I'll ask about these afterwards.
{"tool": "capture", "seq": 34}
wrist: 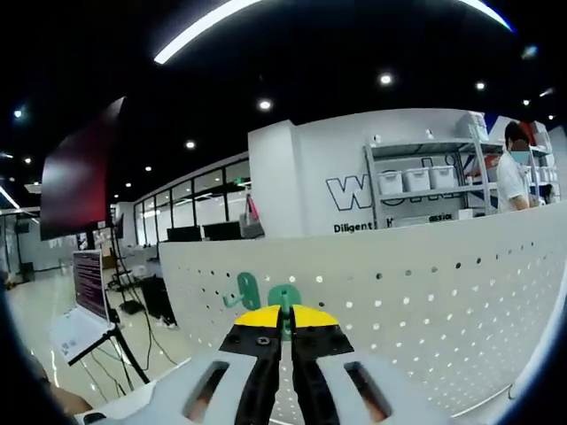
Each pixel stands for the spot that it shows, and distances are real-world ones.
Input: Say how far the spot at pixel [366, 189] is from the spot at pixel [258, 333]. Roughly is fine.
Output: 8 ft
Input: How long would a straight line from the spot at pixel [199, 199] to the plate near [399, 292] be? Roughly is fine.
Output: 15 ft
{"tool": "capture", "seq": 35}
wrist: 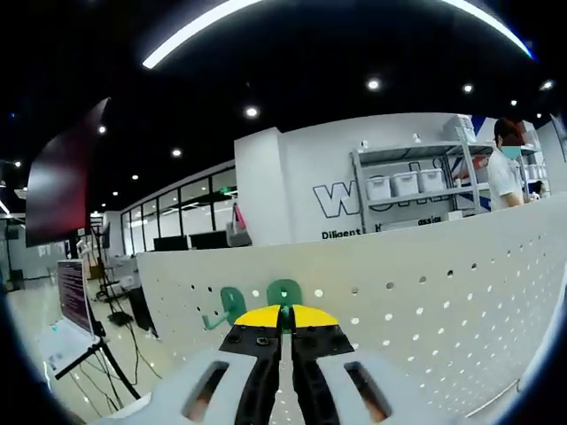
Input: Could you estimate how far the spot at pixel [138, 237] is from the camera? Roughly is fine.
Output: 14 ft
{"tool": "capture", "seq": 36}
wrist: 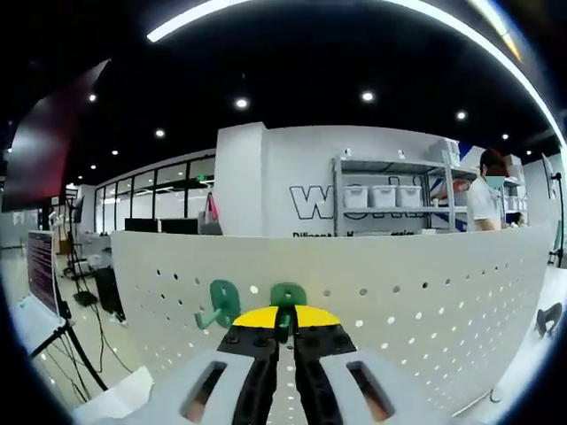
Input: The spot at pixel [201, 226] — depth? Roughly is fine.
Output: 8 ft
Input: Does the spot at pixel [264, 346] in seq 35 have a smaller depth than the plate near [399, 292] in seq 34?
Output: yes
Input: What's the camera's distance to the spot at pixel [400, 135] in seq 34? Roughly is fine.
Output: 7 ft
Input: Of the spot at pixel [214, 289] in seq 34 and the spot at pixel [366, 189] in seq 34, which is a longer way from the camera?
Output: the spot at pixel [366, 189] in seq 34
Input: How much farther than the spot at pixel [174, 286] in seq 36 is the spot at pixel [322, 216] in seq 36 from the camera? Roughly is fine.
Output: 8 ft
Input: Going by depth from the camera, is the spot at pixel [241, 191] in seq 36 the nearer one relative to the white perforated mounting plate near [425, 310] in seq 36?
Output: no
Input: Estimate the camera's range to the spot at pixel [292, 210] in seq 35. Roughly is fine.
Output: 9 ft
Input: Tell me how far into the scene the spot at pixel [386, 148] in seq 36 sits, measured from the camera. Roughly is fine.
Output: 8 ft
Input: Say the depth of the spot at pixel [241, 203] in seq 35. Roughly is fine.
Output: 9 ft
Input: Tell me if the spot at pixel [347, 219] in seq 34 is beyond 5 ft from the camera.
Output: yes
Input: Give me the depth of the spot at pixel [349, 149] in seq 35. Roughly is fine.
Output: 8 ft
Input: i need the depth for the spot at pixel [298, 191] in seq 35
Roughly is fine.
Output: 9 ft
